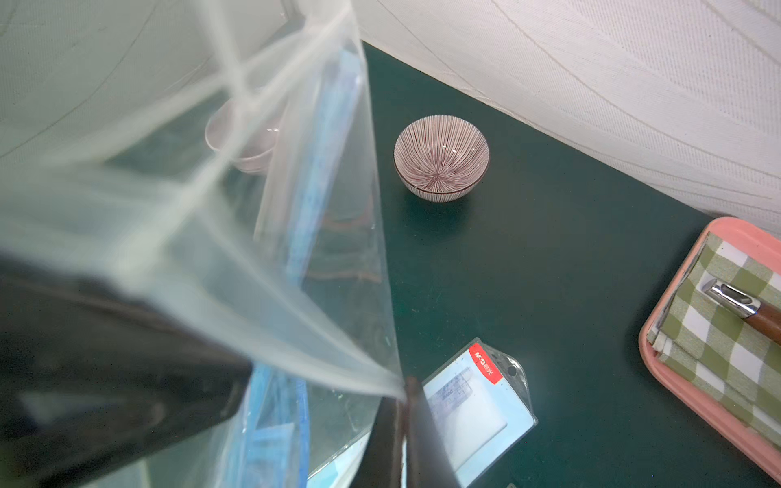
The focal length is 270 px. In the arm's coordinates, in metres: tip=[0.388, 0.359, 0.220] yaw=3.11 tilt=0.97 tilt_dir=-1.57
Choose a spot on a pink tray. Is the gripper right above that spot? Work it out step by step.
Pink tray: pixel (714, 412)
Where the gripper would land: (402, 394)
Gap right in the image ≈ 0.279 m
Gap up in the image ≈ -0.008 m
Image right, in the arm's axes = (cos(yaw), sin(yaw)) = (cos(3.11), sin(3.11)) = (-1.000, 0.032)
Image up, in the arm's axes = (-sin(yaw), cos(yaw)) = (-0.032, -1.000)
Move = gap right * image right + gap up * image up = 0.279 * (-1.000, 0.032) + (-0.008) * (-0.032, -1.000) = (-0.279, 0.017) m
Goal = tip + move = (0.388, 0.359) + (-0.279, 0.017) = (0.109, 0.376) m
Length of the move = sqrt((-0.279)^2 + 0.017^2) = 0.280 m
Lined up (within 0.02 m)? 0.280 >= 0.02, so no
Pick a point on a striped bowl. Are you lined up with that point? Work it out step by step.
Striped bowl: pixel (440, 151)
Where the gripper would land: (402, 394)
Gap right in the image ≈ 0.044 m
Gap up in the image ≈ 0.280 m
Image right, in the arm's axes = (cos(yaw), sin(yaw)) = (cos(3.11), sin(3.11)) = (-1.000, 0.032)
Image up, in the arm's axes = (-sin(yaw), cos(yaw)) = (-0.032, -1.000)
Move = gap right * image right + gap up * image up = 0.044 * (-1.000, 0.032) + 0.280 * (-0.032, -1.000) = (-0.053, -0.279) m
Goal = tip + move = (0.388, 0.359) + (-0.053, -0.279) = (0.335, 0.080) m
Length of the move = sqrt((-0.053)^2 + (-0.279)^2) = 0.284 m
Lined up (within 0.02 m)? 0.284 >= 0.02, so no
